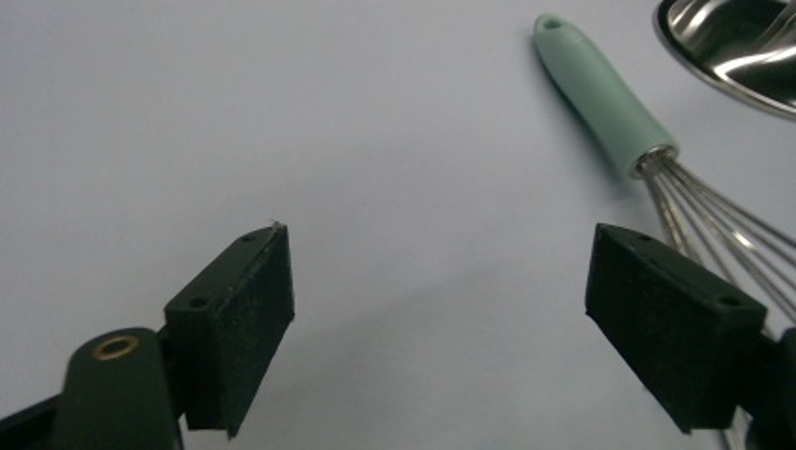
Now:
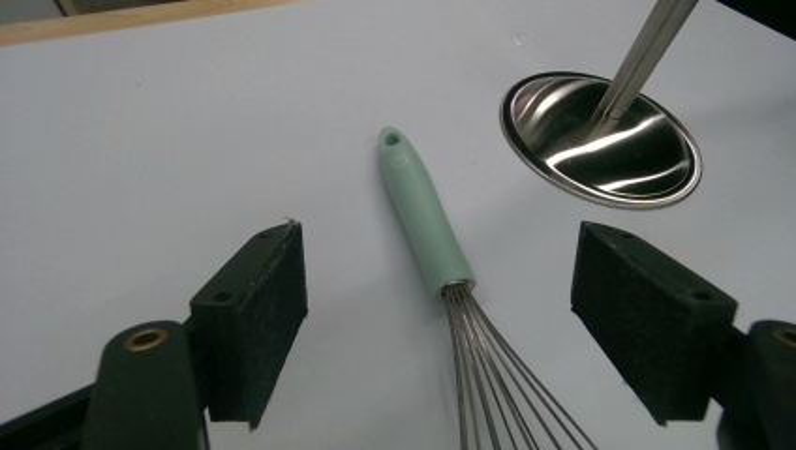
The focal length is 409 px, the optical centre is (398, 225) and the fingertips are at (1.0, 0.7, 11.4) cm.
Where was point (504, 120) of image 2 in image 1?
[661, 25]
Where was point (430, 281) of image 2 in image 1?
[617, 157]
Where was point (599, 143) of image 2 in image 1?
[781, 53]
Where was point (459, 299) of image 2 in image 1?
[662, 168]
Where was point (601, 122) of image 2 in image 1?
[782, 32]
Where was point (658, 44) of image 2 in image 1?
out of view
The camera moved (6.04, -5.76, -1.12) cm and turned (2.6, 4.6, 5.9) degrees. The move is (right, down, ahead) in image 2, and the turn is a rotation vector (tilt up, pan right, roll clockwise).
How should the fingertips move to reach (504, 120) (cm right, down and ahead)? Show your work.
In image 1: (661, 25)
Lens distortion: small
Corrected for the turn = (661, 25) rotated by (-2.6, -4.6, -5.9) degrees = (593, 33)
Parallax in x = 593 - 504 = 89 px
Pixels from centre = 593 - 398 = 195 px
Depth = (focal length · move right - pixels from centre · move ahead) / parallax = (409 · 6.04 - 195 · (-1.12)) / 89 = (2470.36 - (-218.4)) / 89 = 2688.76 / 89 = 30.2 cm
Right of the camera = (x - centre x) · depth / focal length = (504 - 398) · 30.2 / 409 = 7.8 cm
Down from the camera = (y - centre y) · depth / focal length = (120 - 225) · 30.2 / 409 = -7.8 cm
From the fingertips = (right, down, depth) - fingertips = (7.8, -7.8, 30.2) - (1.0, 0.7, 11.4) = (6.8, -8.5, 18.8) cm
Is that point where the fingertips would close? no
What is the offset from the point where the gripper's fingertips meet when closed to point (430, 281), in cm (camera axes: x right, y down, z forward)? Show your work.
In image 1: (617, 157)
Lens distortion: small
Corrected for the turn = (617, 157) rotated by (-2.6, -4.6, -5.9) degrees = (568, 159)
Parallax in x = 568 - 430 = 138 px
Pixels from centre = 568 - 398 = 170 px
Depth = (focal length · move right - pixels from centre · move ahead) / parallax = (409 · 6.04 - 170 · (-1.12)) / 138 = (2470.36 - (-190.4)) / 138 = 2660.76 / 138 = 19.3 cm
Right of the camera = (x - centre x) · depth / focal length = (430 - 398) · 19.3 / 409 = 1.5 cm
Down from the camera = (y - centre y) · depth / focal length = (281 - 225) · 19.3 / 409 = 2.6 cm
From the fingertips = (right, down, depth) - fingertips = (1.5, 2.6, 19.3) - (1.0, 0.7, 11.4) = (0.5, 1.9, 7.9) cm
Is that point where the fingertips would close? no
